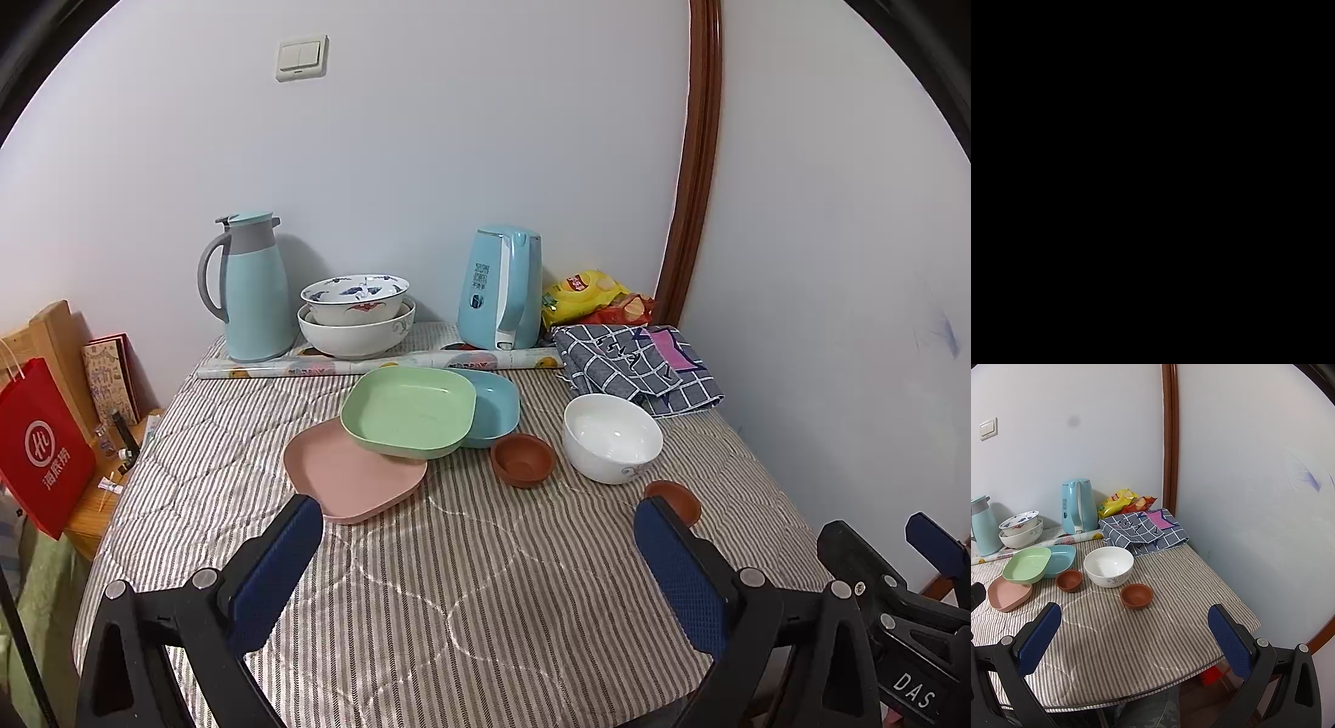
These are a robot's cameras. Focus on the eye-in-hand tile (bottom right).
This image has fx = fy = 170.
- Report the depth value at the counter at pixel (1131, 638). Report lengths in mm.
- 310 mm
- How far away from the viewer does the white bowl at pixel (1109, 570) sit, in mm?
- 453 mm
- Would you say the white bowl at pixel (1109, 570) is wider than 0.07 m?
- yes
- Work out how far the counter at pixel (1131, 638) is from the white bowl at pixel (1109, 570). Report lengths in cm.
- 19.8 cm
